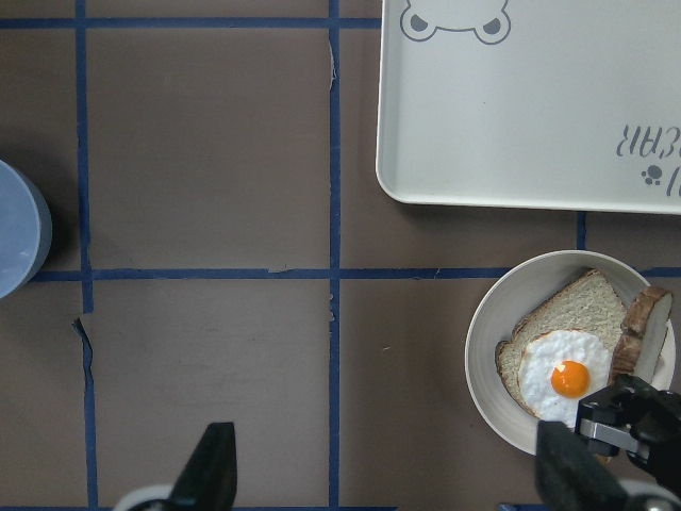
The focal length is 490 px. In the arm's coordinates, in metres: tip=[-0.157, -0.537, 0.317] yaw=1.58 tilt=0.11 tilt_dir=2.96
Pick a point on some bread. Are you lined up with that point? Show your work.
Bread: at (644, 324)
Where the gripper would land: (352, 313)
Error right in the image ≈ 0.210 m
Error up in the image ≈ 0.002 m
Image right, in the arm's axes = (cos(yaw), sin(yaw)) = (cos(1.58), sin(1.58)) = (-0.009, 1.000)
Image up, in the arm's axes = (-sin(yaw), cos(yaw)) = (-1.000, -0.009)
Move = error right * image right + error up * image up = 0.210 * (-0.009, 1.000) + 0.002 * (-1.000, -0.009) = (-0.004, 0.210) m
Goal = tip + move = (-0.157, -0.537) + (-0.004, 0.210) = (-0.161, -0.327) m
Length of the move = sqrt((-0.004)^2 + 0.210^2) = 0.210 m
Lined up (within 0.02 m)? 0.210 >= 0.02, so no
